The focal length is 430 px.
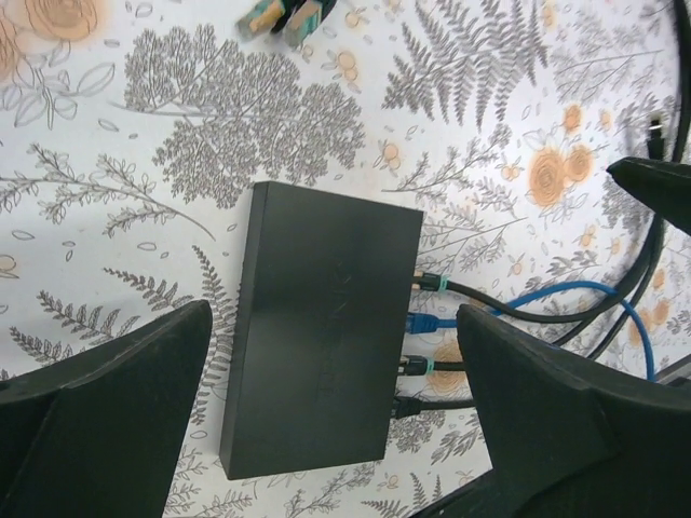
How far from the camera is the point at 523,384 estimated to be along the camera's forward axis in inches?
3.87

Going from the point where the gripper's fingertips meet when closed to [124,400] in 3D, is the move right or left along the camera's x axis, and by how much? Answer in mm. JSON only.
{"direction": "left", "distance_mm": 45}

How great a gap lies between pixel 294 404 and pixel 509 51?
0.930 ft

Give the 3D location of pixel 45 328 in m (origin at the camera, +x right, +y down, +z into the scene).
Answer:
(-0.136, 0.031, 0.196)

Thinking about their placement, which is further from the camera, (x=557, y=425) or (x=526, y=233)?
(x=526, y=233)

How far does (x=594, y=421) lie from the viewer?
71mm

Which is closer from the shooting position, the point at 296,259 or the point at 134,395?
the point at 134,395

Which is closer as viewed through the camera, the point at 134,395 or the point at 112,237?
the point at 134,395

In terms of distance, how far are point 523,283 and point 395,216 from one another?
0.158 m

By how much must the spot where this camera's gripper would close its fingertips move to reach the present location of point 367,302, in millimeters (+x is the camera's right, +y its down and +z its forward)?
(19, 5, 97)

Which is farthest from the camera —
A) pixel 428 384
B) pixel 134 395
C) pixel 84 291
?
pixel 428 384

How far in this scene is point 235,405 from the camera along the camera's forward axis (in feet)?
0.722

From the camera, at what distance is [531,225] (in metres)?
0.339

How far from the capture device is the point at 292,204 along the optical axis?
0.711 feet

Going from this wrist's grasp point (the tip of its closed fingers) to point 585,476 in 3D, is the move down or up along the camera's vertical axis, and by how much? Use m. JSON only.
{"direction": "down", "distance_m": 0.020}

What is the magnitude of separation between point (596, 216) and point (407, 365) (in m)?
0.239

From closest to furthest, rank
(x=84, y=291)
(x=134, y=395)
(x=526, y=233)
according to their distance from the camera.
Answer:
(x=134, y=395) → (x=84, y=291) → (x=526, y=233)

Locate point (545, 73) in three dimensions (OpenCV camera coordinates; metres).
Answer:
(0.161, -0.146, 0.324)

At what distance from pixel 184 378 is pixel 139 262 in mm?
106

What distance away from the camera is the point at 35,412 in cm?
6.4

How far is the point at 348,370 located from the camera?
0.808 ft

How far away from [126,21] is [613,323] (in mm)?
464

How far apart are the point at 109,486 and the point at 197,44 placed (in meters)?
0.199

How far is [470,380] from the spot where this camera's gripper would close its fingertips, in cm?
5.1

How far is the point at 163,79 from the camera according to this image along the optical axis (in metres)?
0.205

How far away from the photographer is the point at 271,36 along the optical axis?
0.740 ft

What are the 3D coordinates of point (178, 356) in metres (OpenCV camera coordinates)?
(-0.046, 0.027, 0.122)
